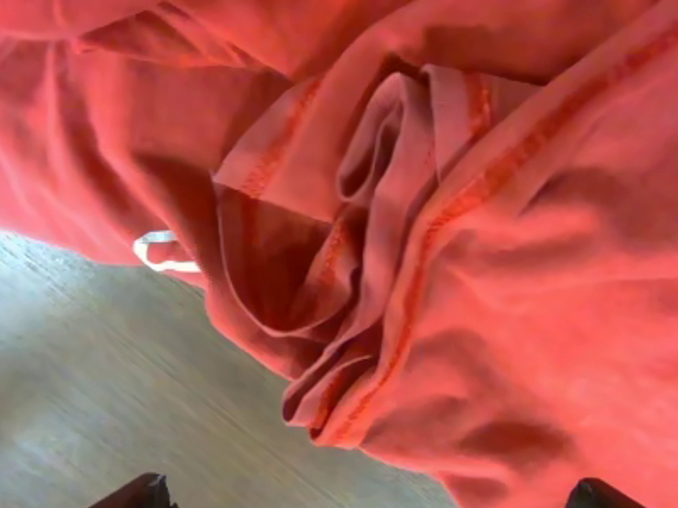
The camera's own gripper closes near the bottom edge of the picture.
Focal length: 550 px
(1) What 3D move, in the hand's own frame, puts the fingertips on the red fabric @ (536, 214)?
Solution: right: 40 millimeters, then up: 35 millimeters, then forward: 59 millimeters
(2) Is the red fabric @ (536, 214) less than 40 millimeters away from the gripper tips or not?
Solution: no
